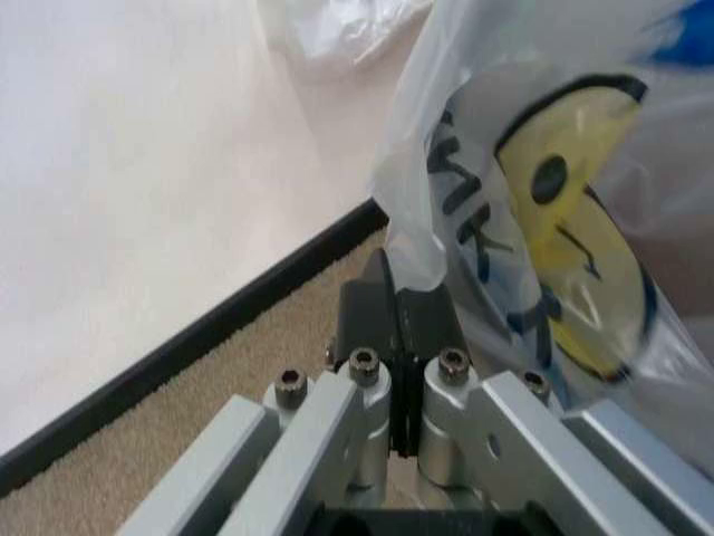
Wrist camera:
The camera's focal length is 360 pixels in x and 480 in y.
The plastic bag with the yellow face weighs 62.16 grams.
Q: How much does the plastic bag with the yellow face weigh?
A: 62.16 grams
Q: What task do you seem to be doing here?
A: I seem to be gripping and handling a plastic bag by its edge.
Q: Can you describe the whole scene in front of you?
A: My metal gripper with dark jaw tips is at the edge of a translucent plastic bag printed with a yellow cartoon face and dark lettering. Behind it is a pale wall with a black baseboard, above a tan carpeted floor. Another piece of clear or whitish plastic is visible near the top.
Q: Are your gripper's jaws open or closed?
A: Closed
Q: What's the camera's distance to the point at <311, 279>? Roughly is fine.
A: Its depth is about 53 cm.
